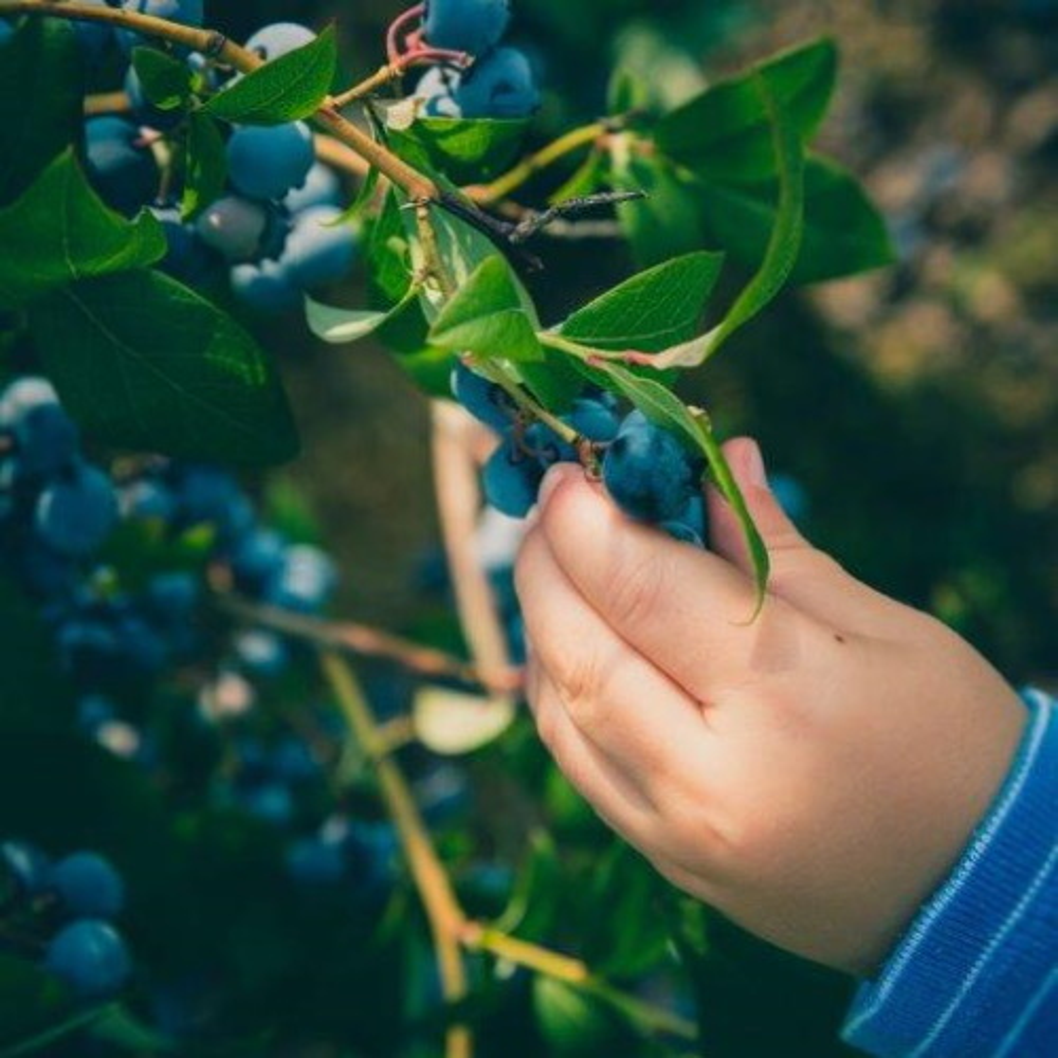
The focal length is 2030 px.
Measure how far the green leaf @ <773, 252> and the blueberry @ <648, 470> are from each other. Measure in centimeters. About 4.1 cm apart.
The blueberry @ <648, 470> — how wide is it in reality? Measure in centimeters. I'd say 1.3 cm.
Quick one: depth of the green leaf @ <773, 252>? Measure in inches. It's about 10.4 in away.
